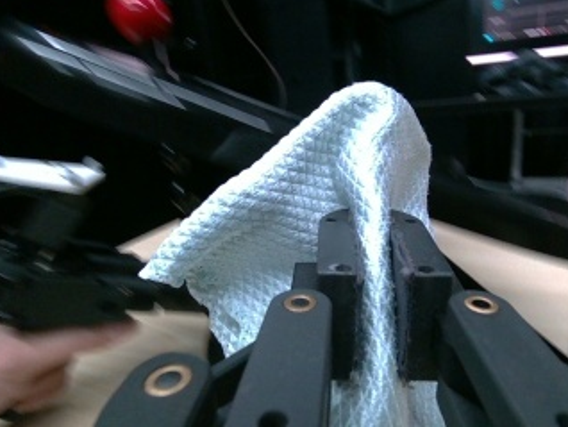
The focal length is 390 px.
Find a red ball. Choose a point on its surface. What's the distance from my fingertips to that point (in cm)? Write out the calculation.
Where the fingertips would meet: at (359, 235), depth ≈ 11.2 cm
Red ball: at (145, 25), depth ≈ 22.8 cm
Ahead = object depth - fingertip depth = 22.8 - 11.2 = 11.6 cm
Right of the fingertips ≈ -11.7 cm
Down from the fingertips ≈ -11.7 cm
Total distance = √(ahead² + right² + down²) = √(11.6² + (-11.7)² + (-11.7)²) = 20.2 cm
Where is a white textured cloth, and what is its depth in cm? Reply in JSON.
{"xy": [349, 163], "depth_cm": 8.4}
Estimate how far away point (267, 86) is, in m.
1.426
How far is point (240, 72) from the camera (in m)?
1.430
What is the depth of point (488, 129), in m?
1.565
